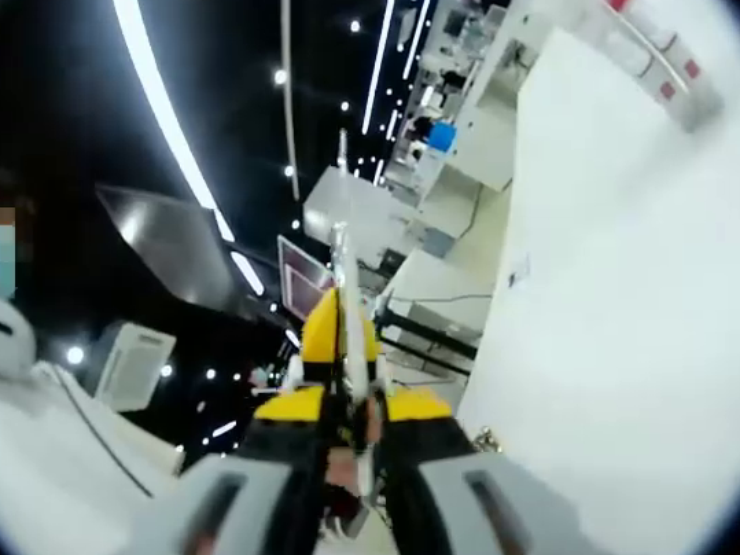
1. Distance of the surface at [529, 300] from the lens?
0.37 m.
2. Tell me the depth offset from the surface at [586, 205] to the surface at [434, 269].
The surface at [434, 269] is 1.72 m farther back.
3. Say the depth of the surface at [283, 216].
Close to 4.45 m.
4. which is deeper the surface at [157, 287] or the surface at [195, 452]
The surface at [195, 452] is further.
